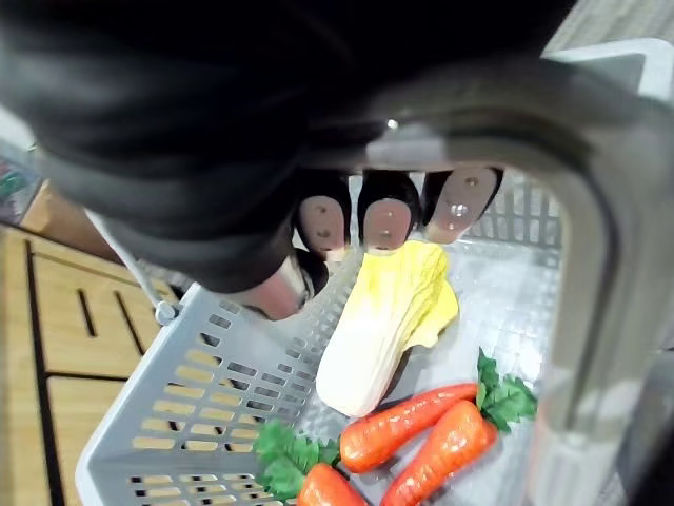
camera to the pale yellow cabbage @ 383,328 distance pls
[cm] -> 28.8 cm
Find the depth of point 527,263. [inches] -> 11.6 in
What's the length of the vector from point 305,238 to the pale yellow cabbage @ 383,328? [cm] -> 20.9 cm
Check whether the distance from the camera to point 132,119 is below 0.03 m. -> no
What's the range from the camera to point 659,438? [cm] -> 9.5 cm
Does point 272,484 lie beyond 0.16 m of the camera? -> yes
